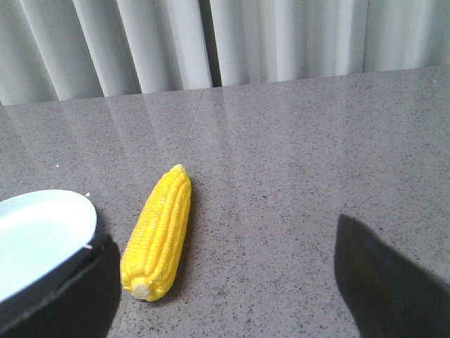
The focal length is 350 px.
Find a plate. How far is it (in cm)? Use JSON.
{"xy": [46, 224], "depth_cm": 41.1}
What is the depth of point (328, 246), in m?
0.334
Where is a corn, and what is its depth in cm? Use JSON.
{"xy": [150, 260], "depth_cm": 28.9}
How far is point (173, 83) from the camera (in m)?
0.761
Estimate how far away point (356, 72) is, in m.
0.686
